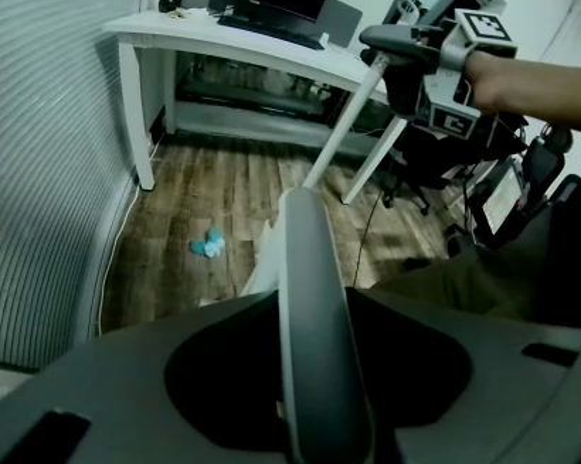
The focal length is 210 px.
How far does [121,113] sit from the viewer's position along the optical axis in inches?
27.26

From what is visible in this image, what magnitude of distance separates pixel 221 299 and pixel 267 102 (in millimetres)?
1564

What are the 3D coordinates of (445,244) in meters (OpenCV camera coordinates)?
(1.181, 0.134, 1.405)

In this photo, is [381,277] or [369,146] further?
[369,146]

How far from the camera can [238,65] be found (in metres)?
1.935

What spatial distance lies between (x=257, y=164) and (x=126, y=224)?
0.780 metres

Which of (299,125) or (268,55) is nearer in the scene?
(268,55)

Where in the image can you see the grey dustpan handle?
(308, 289)

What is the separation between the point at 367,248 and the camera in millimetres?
1174

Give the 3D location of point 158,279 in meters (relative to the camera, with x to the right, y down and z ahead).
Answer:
(-0.513, 0.197, 0.782)

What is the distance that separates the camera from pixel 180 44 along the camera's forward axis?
0.460 m

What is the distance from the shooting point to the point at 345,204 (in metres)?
1.309

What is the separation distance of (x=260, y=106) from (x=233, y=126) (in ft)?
1.304

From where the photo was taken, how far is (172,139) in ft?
3.840

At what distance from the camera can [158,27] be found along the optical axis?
0.397 meters

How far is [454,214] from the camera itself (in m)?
1.682

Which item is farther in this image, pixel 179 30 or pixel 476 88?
pixel 179 30

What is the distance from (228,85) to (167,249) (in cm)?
155.7
